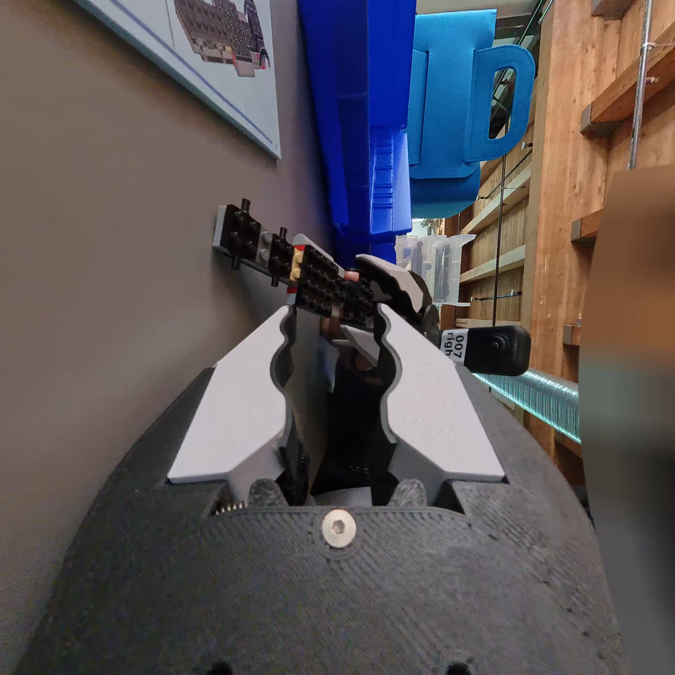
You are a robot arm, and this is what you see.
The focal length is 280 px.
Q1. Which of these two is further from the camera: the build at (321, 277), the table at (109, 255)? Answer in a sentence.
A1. The build is further.

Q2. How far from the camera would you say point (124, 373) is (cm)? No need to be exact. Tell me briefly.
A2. Approximately 7cm.

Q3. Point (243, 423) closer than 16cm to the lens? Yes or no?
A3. Yes

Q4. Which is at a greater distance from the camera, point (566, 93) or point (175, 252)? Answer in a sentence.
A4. The farther one is point (566, 93).

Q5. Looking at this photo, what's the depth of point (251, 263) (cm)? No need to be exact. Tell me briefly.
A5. 12cm or so.

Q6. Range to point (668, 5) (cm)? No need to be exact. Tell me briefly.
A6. Maybe 262cm.

